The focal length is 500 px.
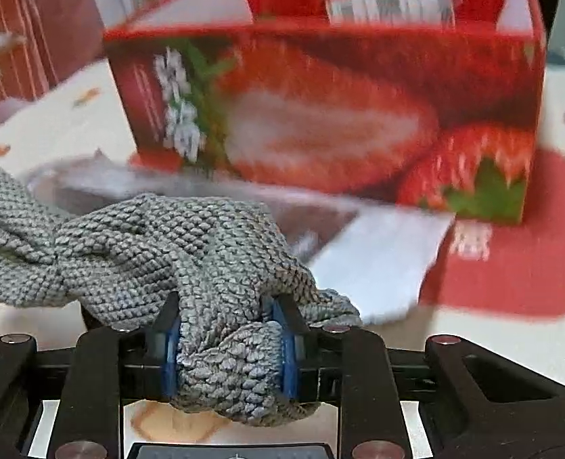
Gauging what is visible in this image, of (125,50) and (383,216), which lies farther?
(125,50)

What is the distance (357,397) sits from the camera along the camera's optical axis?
0.074 metres

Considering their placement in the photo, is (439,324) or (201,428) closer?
(201,428)

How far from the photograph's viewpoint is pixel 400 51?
0.264m

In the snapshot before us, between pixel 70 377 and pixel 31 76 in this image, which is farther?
pixel 31 76

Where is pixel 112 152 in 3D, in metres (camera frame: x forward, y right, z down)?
(0.461, -0.162, -0.073)

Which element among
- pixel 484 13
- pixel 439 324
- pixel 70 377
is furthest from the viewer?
pixel 484 13

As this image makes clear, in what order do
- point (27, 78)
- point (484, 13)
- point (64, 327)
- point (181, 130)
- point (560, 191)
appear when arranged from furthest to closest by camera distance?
point (27, 78) > point (484, 13) > point (181, 130) > point (560, 191) > point (64, 327)

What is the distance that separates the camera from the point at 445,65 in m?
0.259

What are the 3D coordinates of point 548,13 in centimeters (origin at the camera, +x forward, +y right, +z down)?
(82.7, 53.4, -40.6)

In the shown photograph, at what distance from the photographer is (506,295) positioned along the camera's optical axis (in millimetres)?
268

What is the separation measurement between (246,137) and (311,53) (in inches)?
3.41

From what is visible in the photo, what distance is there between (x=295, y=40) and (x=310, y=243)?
125 mm

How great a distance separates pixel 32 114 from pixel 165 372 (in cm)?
59.0

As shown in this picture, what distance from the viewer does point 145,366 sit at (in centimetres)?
9.0

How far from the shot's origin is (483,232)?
31.1 cm

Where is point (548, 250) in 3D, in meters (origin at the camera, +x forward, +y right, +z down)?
(0.287, 0.168, 0.016)

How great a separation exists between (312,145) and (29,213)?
201 millimetres

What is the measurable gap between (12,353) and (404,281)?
0.556 ft

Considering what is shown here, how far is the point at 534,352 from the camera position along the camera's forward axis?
0.235 m

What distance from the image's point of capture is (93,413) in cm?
6.5

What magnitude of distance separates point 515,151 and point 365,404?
248 mm

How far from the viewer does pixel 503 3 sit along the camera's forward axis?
0.409 metres
